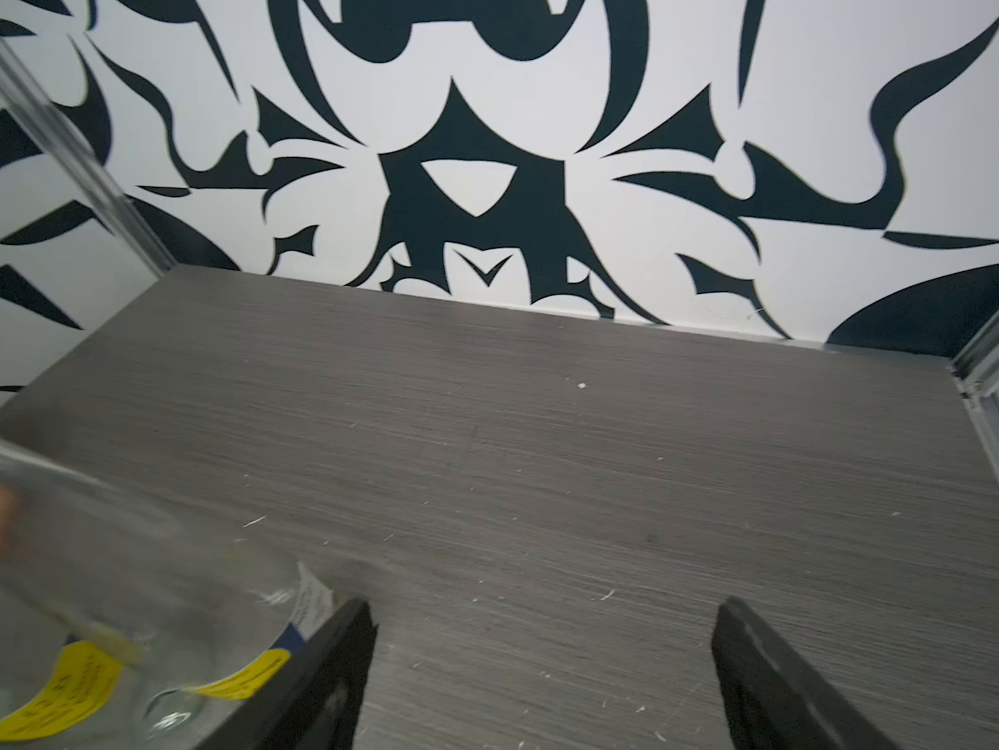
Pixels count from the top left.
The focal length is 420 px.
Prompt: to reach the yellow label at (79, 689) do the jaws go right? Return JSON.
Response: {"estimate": false}

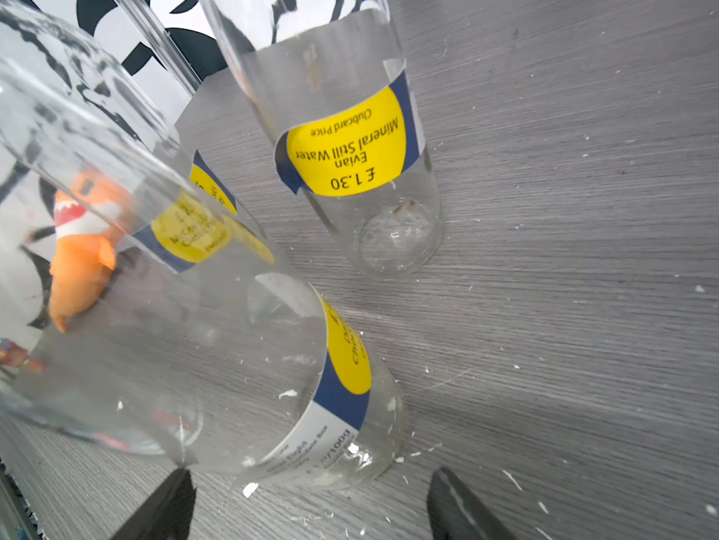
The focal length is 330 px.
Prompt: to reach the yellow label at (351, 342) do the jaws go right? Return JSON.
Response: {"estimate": true}

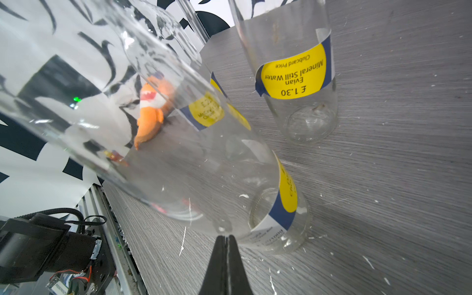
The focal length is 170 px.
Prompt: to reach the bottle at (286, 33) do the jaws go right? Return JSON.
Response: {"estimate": true}

